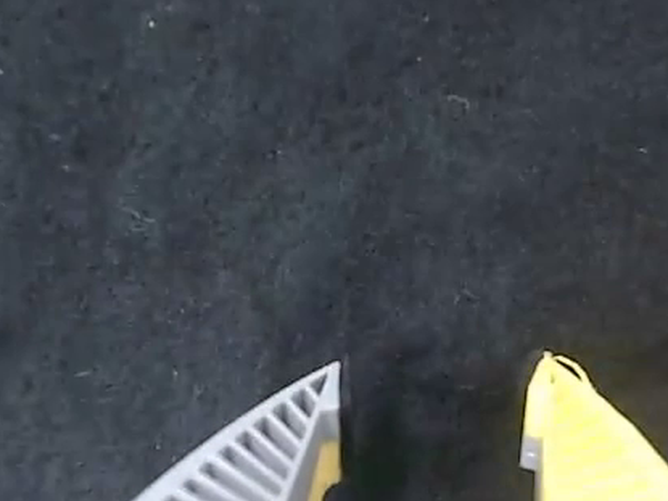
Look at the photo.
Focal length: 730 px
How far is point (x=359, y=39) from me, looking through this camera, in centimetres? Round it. About 13 centimetres from the camera.
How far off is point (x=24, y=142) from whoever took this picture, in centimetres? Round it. 14 centimetres or so.
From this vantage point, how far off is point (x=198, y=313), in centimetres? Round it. Estimated at 13 centimetres.
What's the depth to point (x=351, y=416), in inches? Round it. Looks like 5 inches.
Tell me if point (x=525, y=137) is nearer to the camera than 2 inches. no
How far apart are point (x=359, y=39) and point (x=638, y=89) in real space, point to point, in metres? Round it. It comes to 0.05 metres.
